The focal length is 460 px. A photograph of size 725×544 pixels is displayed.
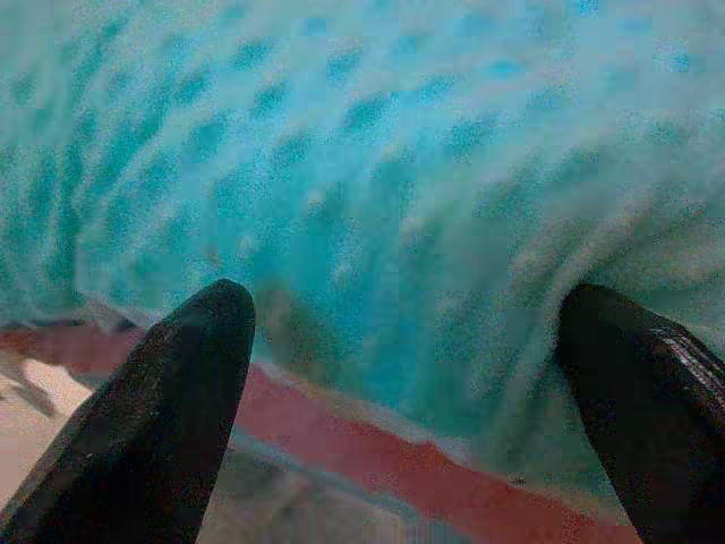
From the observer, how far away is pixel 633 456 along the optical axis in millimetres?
76

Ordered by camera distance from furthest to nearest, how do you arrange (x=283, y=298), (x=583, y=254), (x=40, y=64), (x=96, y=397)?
(x=40, y=64), (x=283, y=298), (x=583, y=254), (x=96, y=397)

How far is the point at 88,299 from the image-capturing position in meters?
0.137

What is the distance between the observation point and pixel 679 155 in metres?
0.085

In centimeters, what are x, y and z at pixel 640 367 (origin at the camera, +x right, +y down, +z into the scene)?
(4.4, 1.5, 7.2)

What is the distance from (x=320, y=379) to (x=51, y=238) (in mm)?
91

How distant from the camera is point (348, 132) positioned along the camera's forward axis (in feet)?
0.326

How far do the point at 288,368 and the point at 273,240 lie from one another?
34mm

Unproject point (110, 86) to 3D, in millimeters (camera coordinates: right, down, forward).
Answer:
(-70, -51, 127)

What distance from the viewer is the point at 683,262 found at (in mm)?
86

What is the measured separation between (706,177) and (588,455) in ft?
0.190

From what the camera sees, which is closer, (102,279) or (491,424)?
(491,424)

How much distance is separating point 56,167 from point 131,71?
3.4cm

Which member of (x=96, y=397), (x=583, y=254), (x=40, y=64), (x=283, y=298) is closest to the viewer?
(x=96, y=397)

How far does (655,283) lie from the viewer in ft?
0.287

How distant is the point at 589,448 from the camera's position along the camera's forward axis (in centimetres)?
9.3

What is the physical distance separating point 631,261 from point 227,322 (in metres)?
0.076

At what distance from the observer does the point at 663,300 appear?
8.9 centimetres

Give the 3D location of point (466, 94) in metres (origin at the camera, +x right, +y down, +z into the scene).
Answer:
(0.021, -0.036, 0.094)

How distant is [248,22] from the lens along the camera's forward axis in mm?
116

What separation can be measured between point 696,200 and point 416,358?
0.060 meters

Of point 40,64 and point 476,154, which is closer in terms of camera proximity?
point 476,154

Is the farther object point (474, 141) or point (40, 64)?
point (40, 64)
